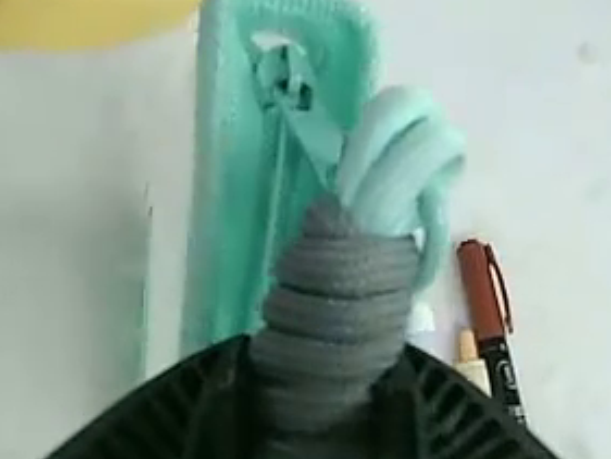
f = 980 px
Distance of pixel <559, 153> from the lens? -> 16.5 in.
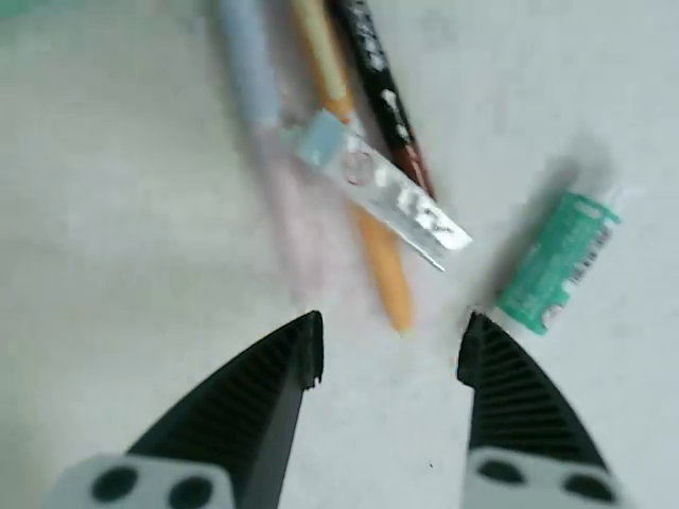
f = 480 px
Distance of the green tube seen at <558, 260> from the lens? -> 6.5 in.
